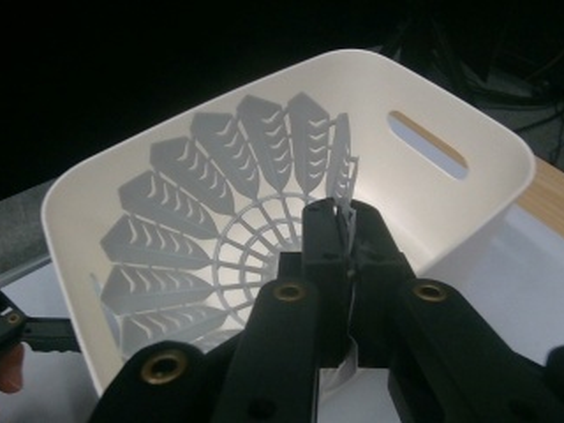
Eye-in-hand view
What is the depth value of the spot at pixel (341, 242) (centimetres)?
9.0 cm
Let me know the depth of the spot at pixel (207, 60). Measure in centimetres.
123.3 cm
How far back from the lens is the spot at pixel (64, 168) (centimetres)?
124.5 cm
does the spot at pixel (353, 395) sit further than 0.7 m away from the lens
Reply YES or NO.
NO
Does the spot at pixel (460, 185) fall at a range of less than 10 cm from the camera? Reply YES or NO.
NO
